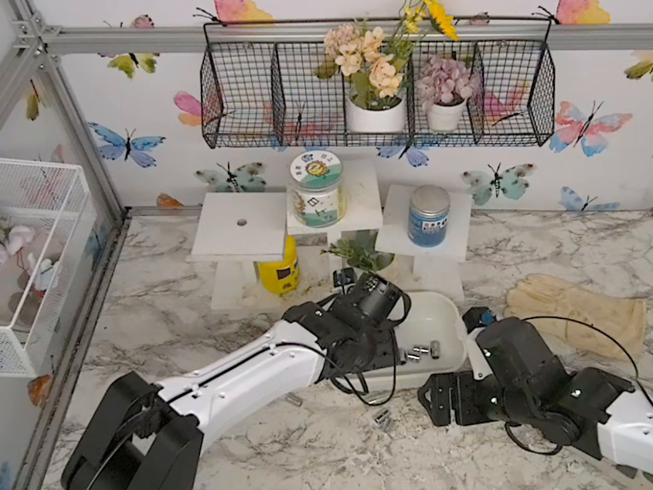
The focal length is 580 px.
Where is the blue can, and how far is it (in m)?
(427, 210), 0.906 m
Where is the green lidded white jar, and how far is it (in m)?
(316, 176), 0.841 m
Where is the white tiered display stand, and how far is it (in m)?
(233, 233), 0.992 m
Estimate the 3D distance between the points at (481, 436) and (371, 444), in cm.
17.6
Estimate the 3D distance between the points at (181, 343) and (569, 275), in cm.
74.1
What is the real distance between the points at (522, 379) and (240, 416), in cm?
30.9
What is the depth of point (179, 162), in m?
1.188
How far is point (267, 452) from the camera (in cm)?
90.6
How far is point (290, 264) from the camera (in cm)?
102.7
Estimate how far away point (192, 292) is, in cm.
110.4
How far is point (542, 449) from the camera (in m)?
0.913
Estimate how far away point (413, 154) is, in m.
1.172
